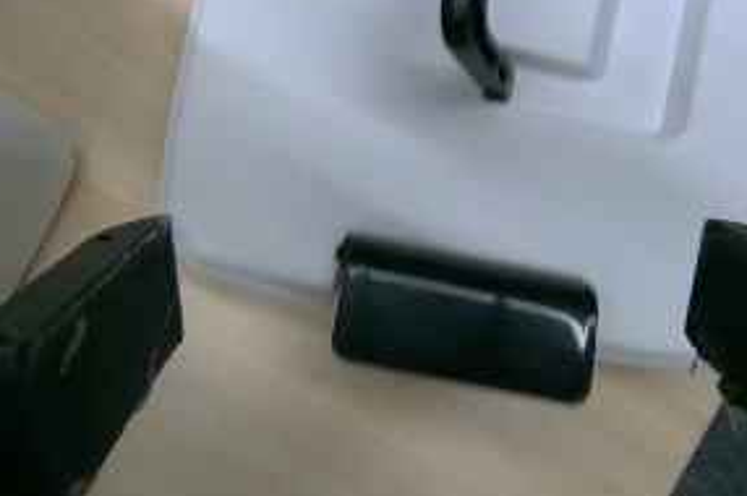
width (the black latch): 1.2 inches
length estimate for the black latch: 2.6 inches
